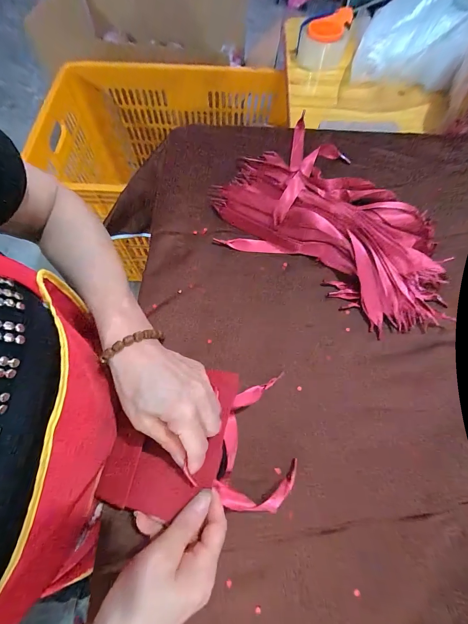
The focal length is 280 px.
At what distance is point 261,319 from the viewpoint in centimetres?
36.9

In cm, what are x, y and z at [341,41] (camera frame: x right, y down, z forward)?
(25.4, -63.6, 66.9)

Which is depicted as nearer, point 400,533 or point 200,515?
point 200,515

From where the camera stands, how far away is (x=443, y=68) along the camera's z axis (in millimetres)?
596

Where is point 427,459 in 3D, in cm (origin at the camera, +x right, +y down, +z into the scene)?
(21.2, 16.2, 31.2)

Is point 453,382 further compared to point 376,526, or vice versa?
point 453,382

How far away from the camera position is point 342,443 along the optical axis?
12.57 inches

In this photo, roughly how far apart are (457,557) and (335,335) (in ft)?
0.81

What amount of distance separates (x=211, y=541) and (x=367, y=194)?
462 millimetres

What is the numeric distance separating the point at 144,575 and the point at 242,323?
25.1 cm

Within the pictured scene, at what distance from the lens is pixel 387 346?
361 mm

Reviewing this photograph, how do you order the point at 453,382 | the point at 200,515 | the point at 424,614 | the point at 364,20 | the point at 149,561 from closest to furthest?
the point at 149,561
the point at 200,515
the point at 424,614
the point at 453,382
the point at 364,20

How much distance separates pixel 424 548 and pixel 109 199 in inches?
30.16

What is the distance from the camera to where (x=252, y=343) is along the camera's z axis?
0.36 metres

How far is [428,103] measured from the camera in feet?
2.12

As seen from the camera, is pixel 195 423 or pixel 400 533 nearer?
pixel 195 423

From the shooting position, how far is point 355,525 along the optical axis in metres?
0.29

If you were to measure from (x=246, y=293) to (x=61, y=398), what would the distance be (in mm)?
250

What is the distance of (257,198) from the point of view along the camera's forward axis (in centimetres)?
40.8

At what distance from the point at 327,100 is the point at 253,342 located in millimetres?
636

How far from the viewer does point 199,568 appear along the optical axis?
0.671 ft

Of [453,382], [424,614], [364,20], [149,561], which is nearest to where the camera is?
[149,561]

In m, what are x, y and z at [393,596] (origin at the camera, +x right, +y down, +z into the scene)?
(0.151, 0.269, 0.269)
